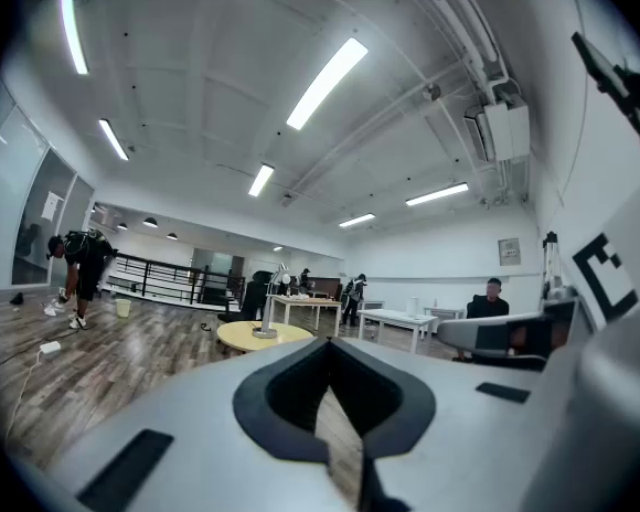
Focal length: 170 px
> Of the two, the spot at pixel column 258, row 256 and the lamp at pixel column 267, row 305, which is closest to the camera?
the lamp at pixel column 267, row 305
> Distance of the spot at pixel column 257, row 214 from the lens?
475.1 centimeters
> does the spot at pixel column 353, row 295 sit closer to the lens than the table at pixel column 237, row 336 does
no
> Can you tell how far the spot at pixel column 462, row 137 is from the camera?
170.7 centimeters
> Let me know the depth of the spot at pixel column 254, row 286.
208.0 centimeters
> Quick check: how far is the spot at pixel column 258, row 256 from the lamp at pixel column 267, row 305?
589.4 centimeters
